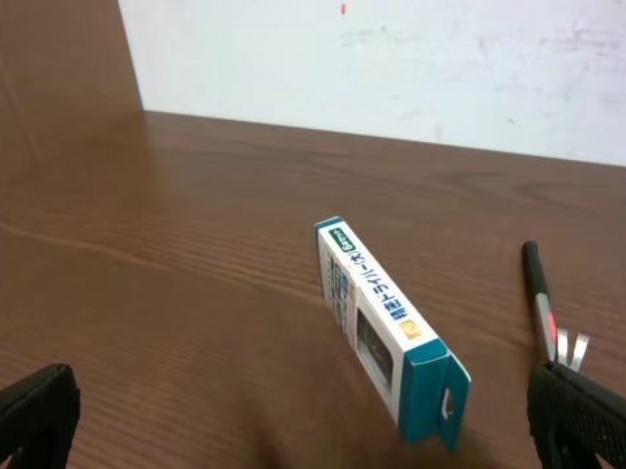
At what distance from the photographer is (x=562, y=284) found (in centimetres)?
35.7

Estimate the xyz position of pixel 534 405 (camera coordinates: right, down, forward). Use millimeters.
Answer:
(46, 35, 86)

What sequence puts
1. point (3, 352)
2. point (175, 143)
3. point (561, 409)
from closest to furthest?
point (561, 409) < point (3, 352) < point (175, 143)

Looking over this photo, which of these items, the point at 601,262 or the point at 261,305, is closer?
the point at 261,305

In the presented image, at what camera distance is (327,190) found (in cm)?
49.7

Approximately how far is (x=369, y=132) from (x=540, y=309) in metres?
0.386

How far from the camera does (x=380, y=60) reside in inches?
22.12

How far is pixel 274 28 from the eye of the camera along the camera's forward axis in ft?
1.915

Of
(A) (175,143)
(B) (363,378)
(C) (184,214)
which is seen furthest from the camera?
(A) (175,143)

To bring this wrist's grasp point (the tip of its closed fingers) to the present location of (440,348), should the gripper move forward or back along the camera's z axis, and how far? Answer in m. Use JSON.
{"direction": "forward", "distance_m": 0.114}

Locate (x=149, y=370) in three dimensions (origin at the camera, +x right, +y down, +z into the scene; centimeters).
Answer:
(-11.4, 9.5, 29.4)

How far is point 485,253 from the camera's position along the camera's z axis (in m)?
0.394

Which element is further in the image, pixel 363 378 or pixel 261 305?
pixel 261 305

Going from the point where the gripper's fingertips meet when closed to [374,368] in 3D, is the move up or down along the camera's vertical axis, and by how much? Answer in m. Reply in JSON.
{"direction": "down", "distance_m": 0.048}

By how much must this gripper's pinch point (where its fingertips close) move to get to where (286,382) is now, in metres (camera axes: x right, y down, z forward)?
(-0.018, 0.066, 0.190)

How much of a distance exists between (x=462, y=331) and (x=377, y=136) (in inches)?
14.75

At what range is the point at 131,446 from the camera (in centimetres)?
25.1

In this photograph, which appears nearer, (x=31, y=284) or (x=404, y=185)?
(x=31, y=284)

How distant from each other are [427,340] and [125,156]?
507 millimetres

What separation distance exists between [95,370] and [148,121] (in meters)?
0.498

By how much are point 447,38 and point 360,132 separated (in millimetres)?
171

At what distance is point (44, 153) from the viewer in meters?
0.569

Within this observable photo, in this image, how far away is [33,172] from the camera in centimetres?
54.5

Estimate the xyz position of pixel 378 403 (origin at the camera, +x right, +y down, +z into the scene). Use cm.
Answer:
(4.2, 10.9, 27.1)

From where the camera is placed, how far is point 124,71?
67.9cm

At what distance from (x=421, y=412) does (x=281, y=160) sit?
15.91 inches

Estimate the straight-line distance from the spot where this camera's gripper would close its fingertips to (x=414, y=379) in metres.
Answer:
0.129
